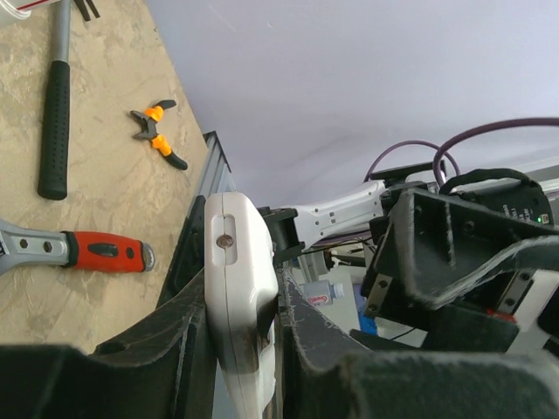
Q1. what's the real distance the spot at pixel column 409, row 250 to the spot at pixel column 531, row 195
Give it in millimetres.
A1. 177 mm

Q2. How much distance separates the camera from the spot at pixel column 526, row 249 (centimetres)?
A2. 19.9 cm

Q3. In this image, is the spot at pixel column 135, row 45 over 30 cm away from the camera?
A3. Yes

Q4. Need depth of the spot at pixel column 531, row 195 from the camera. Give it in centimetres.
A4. 29.4 cm

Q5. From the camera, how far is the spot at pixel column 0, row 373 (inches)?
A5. 1.2 in

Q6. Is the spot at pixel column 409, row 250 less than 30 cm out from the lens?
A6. Yes

